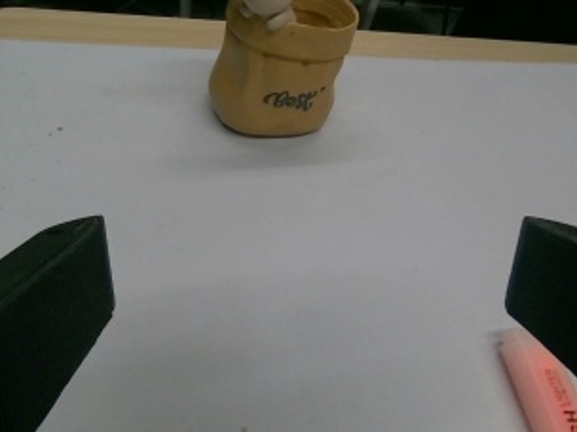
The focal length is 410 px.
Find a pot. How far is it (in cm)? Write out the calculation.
Position in the image: (285, 65)
Edges: (213, 69), (338, 69)
Apparent size = 338 - 213 = 125 px
Actual size ≈ 7.9 cm
Depth = focal length × actual size / apparent size = 410 × 7.9 / 125 = 25.9 cm
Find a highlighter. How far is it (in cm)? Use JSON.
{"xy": [551, 398], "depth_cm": 18.3}
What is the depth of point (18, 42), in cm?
29.4
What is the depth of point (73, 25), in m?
0.362
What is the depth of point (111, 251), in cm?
20.0
